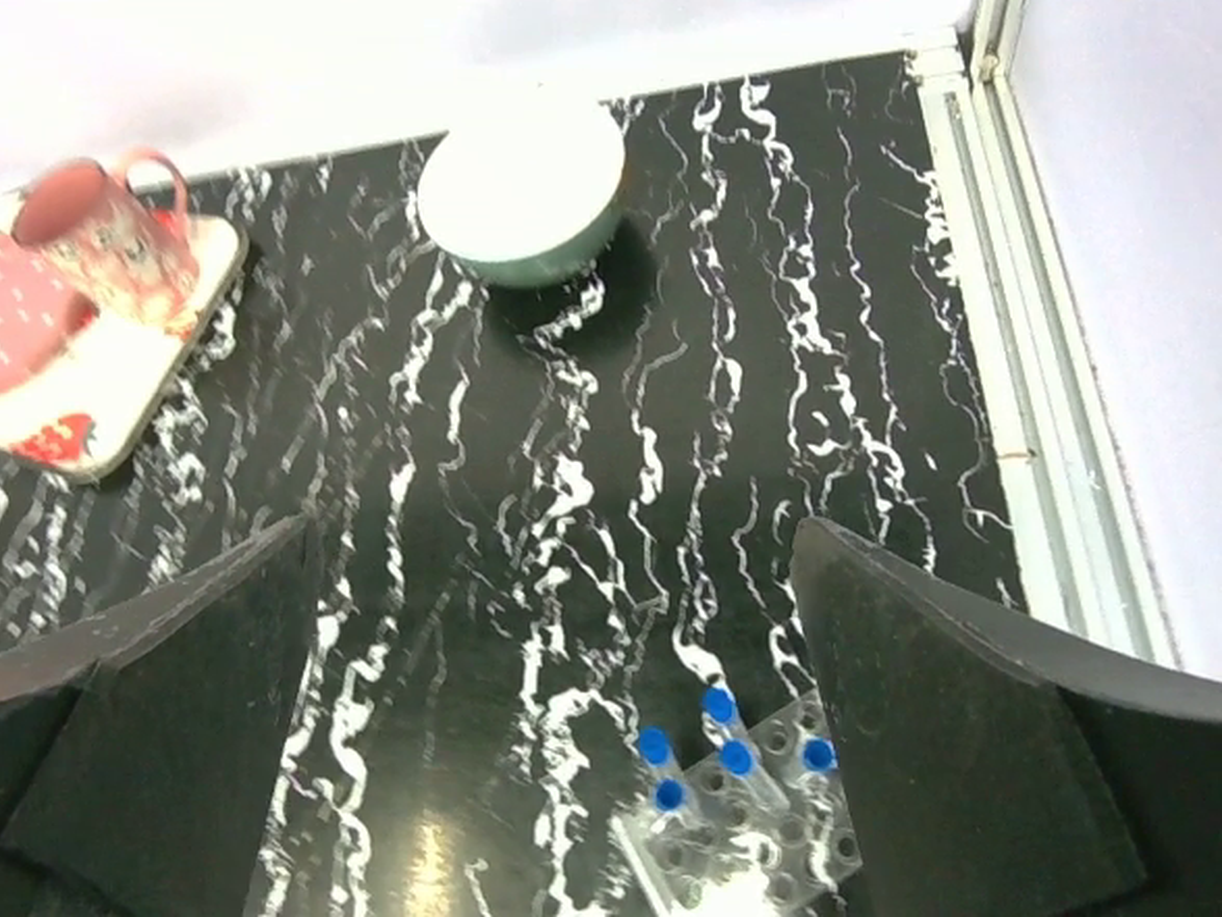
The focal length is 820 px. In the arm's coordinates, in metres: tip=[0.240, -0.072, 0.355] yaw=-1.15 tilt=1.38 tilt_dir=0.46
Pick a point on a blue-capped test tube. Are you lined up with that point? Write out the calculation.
Blue-capped test tube: at (674, 801)
Where the gripper would land if it went straight down: (717, 757)
Offset right in the image ≈ -0.015 m
Offset up in the image ≈ -0.026 m
Image right, in the arm's axes = (cos(yaw), sin(yaw)) = (cos(-1.15), sin(-1.15)) = (0.408, -0.913)
Image up, in the arm's axes = (-sin(yaw), cos(yaw)) = (0.913, 0.408)
Move = offset right × image right + offset up × image up = -0.015 × (0.408, -0.913) + (-0.026) × (0.913, 0.408) = (-0.030, 0.003) m
New position = tip + move = (0.240, -0.072) + (-0.030, 0.003) = (0.210, -0.069) m
Length of the move = √((-0.030)² + 0.003²) = 0.030 m
Lined up (within 0.02 m)? 0.030 ≥ 0.02, so no
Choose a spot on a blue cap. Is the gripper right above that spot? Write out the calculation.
Blue cap: at (734, 755)
Where the gripper would land if it went straight down: (717, 757)
Offset right in the image ≈ 0.015 m
Offset up in the image ≈ -0.009 m
Image right, in the arm's axes = (cos(yaw), sin(yaw)) = (cos(-1.15), sin(-1.15)) = (0.408, -0.913)
Image up, in the arm's axes = (-sin(yaw), cos(yaw)) = (0.913, 0.408)
Move = offset right × image right + offset up × image up = 0.015 × (0.408, -0.913) + (-0.009) × (0.913, 0.408) = (-0.002, -0.017) m
New position = tip + move = (0.240, -0.072) + (-0.002, -0.017) = (0.238, -0.089) m
Length of the move = √((-0.002)² + (-0.017)²) = 0.017 m
Lined up (within 0.02 m)? 0.017 < 0.02, so yes
